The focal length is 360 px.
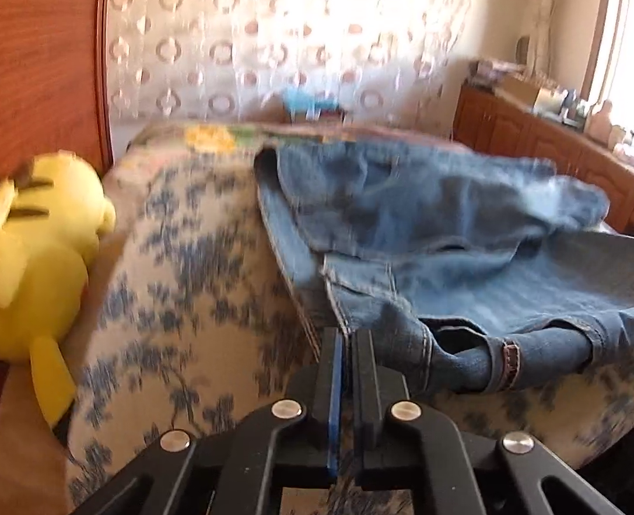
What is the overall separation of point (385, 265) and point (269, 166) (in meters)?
0.212

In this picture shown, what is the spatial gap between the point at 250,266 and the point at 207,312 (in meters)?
0.060

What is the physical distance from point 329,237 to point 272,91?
1863 mm

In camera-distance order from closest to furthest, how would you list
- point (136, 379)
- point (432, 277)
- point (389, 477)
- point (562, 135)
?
point (389, 477) < point (136, 379) < point (432, 277) < point (562, 135)

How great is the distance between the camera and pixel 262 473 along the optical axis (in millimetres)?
58

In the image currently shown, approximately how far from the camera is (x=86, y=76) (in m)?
0.827

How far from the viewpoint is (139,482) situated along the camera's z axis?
5.4 cm

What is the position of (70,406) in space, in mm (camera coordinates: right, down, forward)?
(-317, 188, 349)

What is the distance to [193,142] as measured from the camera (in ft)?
3.799

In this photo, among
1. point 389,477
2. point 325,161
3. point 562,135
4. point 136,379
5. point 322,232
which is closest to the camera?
point 389,477

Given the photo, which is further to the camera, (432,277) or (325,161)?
(325,161)

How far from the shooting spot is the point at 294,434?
0.238 feet

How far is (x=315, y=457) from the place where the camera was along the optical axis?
0.066 m

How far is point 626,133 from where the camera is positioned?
1.143 meters

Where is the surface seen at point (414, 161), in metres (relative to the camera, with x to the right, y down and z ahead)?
(0.128, -0.128, 0.453)

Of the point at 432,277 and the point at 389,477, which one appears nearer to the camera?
the point at 389,477

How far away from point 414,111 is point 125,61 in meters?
1.773

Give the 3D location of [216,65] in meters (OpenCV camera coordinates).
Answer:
(-0.570, -1.047, 1.727)

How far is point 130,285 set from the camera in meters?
0.254

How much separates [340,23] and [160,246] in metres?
1.930

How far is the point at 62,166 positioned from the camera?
1.631 ft

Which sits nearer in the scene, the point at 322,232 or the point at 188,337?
the point at 188,337

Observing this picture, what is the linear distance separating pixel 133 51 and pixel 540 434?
2.196 m
